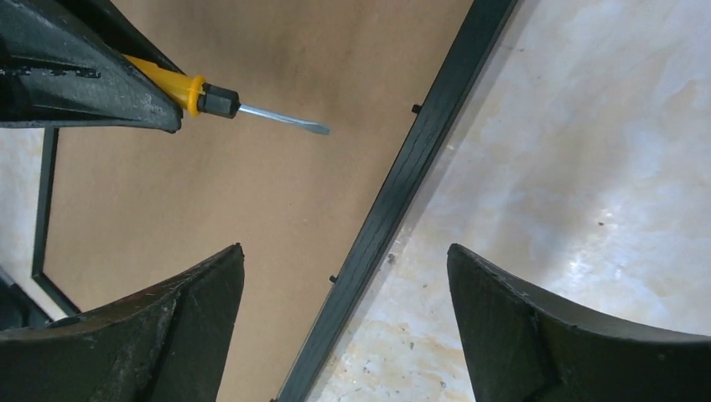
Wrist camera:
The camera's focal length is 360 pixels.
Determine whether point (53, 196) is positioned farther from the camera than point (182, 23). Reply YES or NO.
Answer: YES
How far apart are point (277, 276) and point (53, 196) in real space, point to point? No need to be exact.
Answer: 292 millimetres
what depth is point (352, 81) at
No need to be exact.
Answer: 202 millimetres
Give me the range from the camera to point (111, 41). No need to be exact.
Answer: 166 millimetres
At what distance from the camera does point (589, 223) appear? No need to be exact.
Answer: 170 millimetres
